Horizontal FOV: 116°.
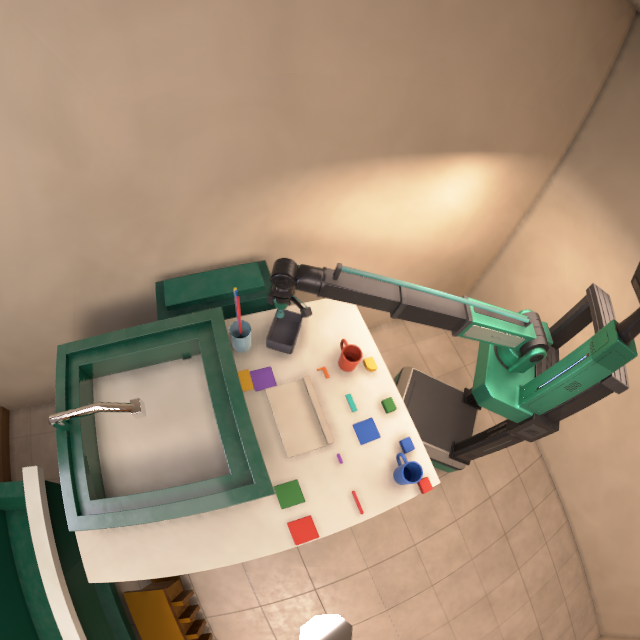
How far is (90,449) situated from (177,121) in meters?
0.93

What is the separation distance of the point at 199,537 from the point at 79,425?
1.473 ft

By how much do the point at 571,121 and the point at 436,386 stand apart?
1.68m

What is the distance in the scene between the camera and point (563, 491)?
5.118 feet

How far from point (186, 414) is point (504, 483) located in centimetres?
196.9

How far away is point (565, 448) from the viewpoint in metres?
1.57

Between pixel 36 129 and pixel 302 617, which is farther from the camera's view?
pixel 302 617

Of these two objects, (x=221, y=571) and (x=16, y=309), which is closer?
(x=16, y=309)

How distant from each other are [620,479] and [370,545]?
5.325 feet

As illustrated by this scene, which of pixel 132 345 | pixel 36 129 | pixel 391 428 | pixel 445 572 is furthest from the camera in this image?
pixel 445 572

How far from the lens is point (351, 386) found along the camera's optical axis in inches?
38.64

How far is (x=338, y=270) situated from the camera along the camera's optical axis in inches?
30.51

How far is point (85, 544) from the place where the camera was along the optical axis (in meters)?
0.55

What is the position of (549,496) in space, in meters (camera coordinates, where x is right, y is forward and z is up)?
(1.656, 1.592, -1.274)

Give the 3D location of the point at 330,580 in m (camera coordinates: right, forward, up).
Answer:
(0.054, 1.238, -1.348)

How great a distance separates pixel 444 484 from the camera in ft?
5.28

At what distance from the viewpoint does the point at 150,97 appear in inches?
22.11

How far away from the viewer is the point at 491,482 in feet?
5.37

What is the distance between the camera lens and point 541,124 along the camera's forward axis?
1010 mm

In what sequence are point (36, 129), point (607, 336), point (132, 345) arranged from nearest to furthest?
point (36, 129)
point (607, 336)
point (132, 345)

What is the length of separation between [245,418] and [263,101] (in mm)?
839

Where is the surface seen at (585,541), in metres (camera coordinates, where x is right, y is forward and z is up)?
(1.946, 1.295, -1.623)

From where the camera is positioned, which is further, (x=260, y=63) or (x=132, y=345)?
(x=132, y=345)
